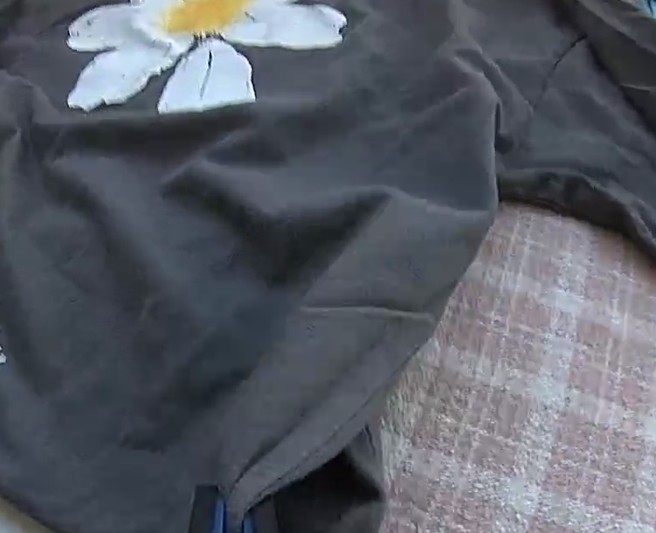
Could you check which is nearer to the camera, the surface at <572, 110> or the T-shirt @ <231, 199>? The T-shirt @ <231, 199>.
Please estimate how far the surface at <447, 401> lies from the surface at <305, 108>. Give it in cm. 13.2 cm.
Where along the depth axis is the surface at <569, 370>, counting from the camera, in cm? 17.3 cm.
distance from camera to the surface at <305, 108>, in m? 0.224 m.
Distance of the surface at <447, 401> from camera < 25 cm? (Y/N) Y.
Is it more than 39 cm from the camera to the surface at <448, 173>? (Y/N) N.
